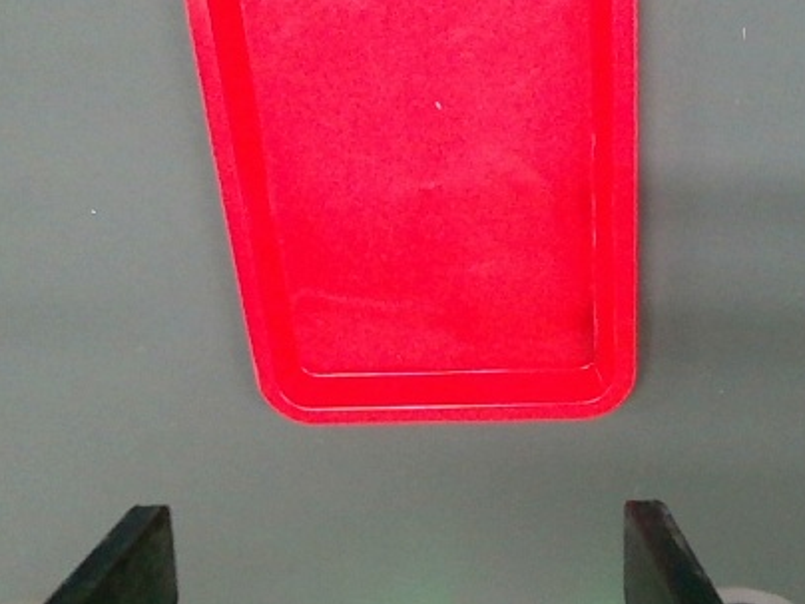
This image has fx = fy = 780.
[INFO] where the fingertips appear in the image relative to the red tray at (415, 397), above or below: below
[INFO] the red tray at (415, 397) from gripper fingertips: 40.2 cm
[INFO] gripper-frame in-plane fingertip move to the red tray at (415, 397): 1.6 cm to the left, then 7.2 cm down
